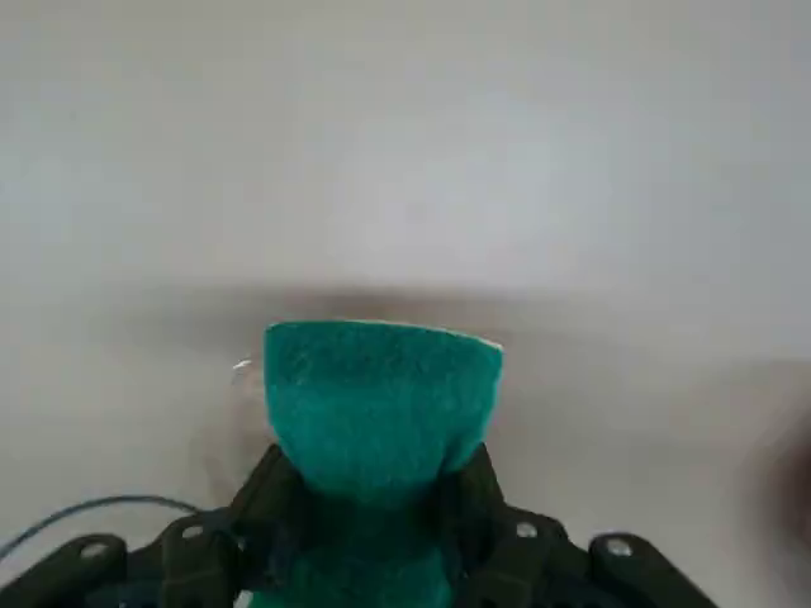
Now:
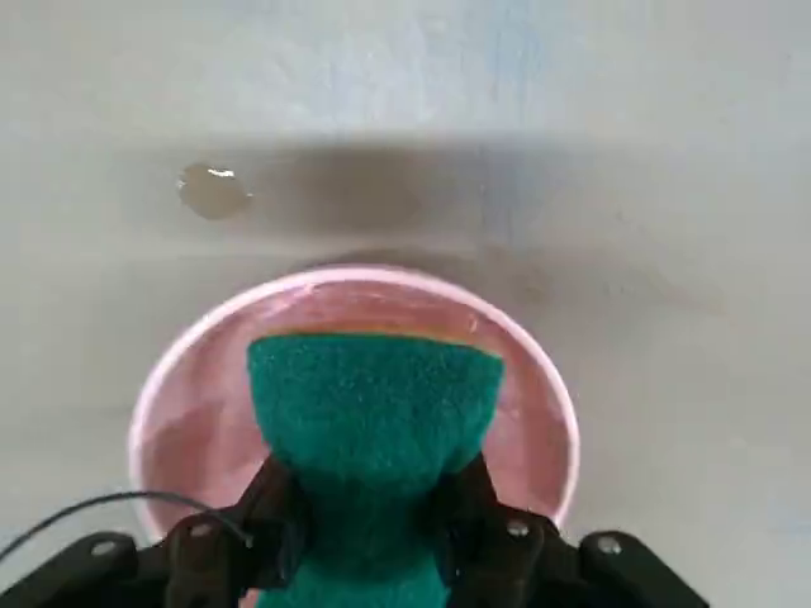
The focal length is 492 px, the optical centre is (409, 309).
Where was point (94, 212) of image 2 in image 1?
[738, 325]
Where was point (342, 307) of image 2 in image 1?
out of view
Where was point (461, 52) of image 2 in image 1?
out of view
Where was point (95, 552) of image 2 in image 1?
on the gripper
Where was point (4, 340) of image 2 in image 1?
[619, 429]
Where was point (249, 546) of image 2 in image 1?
on the gripper
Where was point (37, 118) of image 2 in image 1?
[721, 250]
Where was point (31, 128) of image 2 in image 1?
[713, 257]
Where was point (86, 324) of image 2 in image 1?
[696, 421]
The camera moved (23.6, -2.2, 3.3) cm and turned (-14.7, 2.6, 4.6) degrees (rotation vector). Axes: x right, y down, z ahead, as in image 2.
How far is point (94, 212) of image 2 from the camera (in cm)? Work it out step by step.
In image 1: (738, 325)
Lens distortion: small
Corrected for the turn = (738, 325) rotated by (14.7, -2.6, -4.6) degrees = (711, 172)
Shift in x = 711 - 94 = 617 px
Pixels from centre = 711 - 409 = 302 px
Depth = (focal length * move right - pixels from centre * move ahead) / shift = (492 * 23.6 - 302 * 3.3) / 617 = (11611.2 - 996.6) / 617 = 10614.6 / 617 = 17.2 cm
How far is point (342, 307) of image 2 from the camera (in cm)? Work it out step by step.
In image 1: out of view, so can't triangulate
Depth by eye: about 16.1 cm
